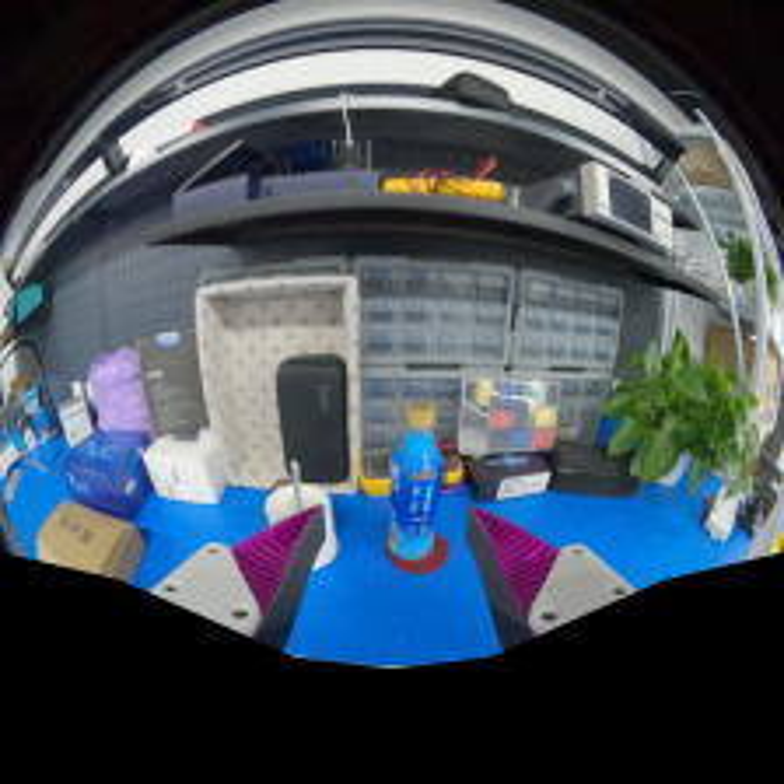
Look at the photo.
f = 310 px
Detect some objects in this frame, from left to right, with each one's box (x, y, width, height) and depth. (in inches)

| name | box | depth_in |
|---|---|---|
| white box | [144, 430, 84, 74] | 16.3 |
| white cylindrical holder | [266, 483, 74, 87] | 14.6 |
| black case | [276, 354, 74, 129] | 17.3 |
| clear plastic organizer box | [354, 256, 160, 108] | 19.9 |
| clear plastic organizer box | [360, 368, 106, 80] | 21.9 |
| yellow multimeter | [360, 448, 32, 49] | 20.6 |
| red round coaster | [385, 532, 67, 42] | 14.8 |
| blue plastic bottle | [388, 402, 56, 158] | 12.3 |
| clear plastic organizer box | [458, 374, 102, 81] | 20.3 |
| clear plastic organizer box | [511, 273, 112, 95] | 20.3 |
| clear plastic organizer box | [546, 371, 66, 73] | 23.1 |
| black case | [550, 441, 90, 56] | 17.6 |

